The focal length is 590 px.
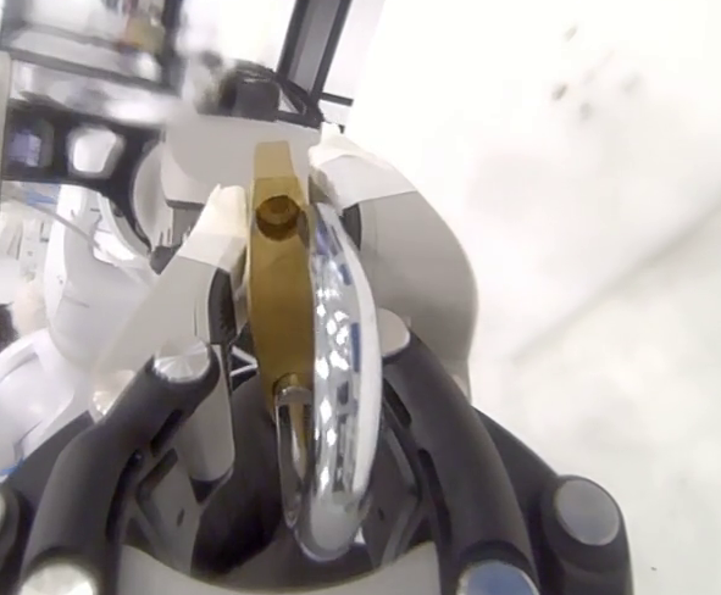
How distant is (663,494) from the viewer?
26.1 centimetres

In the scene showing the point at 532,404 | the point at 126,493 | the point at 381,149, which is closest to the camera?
the point at 126,493

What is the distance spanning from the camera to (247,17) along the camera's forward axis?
3.830 metres

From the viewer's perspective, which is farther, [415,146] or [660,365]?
[415,146]

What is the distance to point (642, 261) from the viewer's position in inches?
10.82

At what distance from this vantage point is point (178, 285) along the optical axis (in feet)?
0.322

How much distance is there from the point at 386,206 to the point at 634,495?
0.757 ft

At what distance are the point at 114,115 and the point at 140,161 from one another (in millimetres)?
24

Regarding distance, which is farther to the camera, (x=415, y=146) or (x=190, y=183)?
(x=415, y=146)

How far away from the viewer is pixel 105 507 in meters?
0.069

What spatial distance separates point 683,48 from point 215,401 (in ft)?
0.882

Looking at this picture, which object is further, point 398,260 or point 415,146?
point 415,146

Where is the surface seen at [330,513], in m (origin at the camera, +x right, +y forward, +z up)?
(-0.005, 0.087, -0.030)

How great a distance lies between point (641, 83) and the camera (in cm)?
27.8

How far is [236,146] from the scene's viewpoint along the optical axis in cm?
19.1

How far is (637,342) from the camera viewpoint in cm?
27.6

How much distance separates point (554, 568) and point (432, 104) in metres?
0.412

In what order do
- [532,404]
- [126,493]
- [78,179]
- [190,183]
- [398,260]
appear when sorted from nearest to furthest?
[126,493] → [398,260] → [190,183] → [78,179] → [532,404]

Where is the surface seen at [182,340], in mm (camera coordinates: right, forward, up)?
(-28, 89, -6)

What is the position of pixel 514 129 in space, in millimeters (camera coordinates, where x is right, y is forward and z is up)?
(92, 356, 103)

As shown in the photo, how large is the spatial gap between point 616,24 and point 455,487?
0.966ft

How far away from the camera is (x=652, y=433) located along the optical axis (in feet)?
0.877

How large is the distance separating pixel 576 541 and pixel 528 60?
13.01 inches
